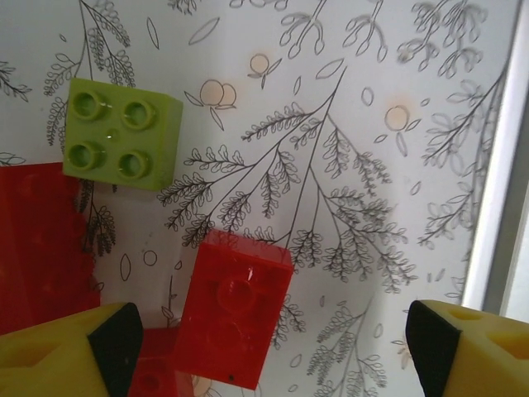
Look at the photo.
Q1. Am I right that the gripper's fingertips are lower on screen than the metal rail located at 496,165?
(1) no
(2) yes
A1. 2

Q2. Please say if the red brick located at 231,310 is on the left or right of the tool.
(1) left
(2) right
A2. 1

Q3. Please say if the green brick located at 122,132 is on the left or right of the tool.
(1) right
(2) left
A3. 2

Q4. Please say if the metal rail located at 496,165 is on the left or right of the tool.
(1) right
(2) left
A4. 1

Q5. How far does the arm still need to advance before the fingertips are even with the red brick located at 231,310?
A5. 0.012 m

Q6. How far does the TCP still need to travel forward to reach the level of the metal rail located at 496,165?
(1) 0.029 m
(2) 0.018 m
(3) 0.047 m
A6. 3

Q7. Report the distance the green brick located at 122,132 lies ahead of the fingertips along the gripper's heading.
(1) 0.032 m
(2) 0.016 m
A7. 1

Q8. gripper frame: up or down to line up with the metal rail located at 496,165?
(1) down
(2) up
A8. 2

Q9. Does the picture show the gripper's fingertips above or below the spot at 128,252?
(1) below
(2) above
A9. 1

